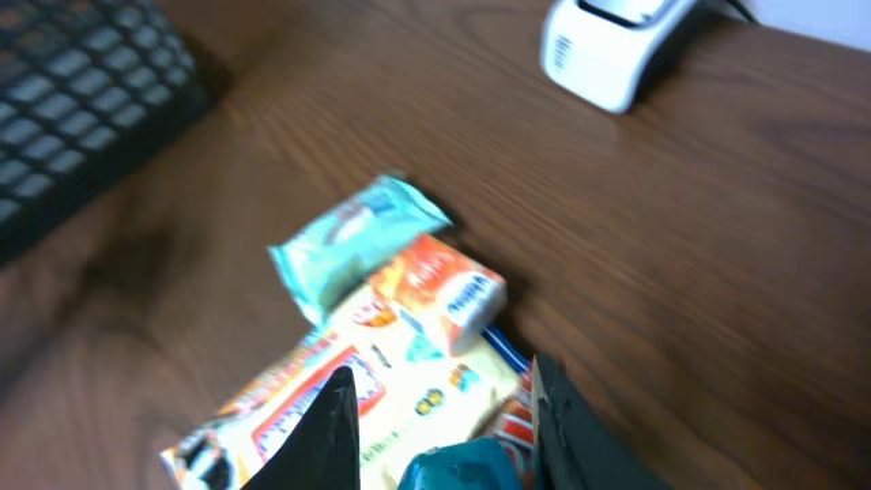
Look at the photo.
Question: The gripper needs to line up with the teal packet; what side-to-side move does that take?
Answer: Left 62mm.

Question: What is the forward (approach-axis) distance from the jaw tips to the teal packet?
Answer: 213mm.

